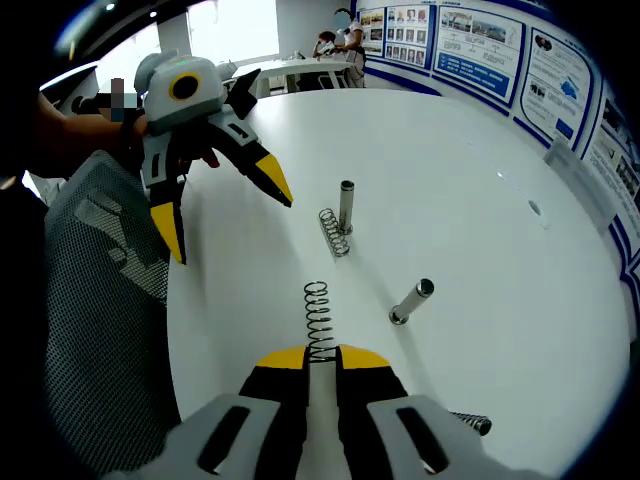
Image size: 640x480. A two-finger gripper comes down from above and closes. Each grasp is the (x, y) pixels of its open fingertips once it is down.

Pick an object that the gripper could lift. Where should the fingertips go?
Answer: [[328, 193], [357, 232]]

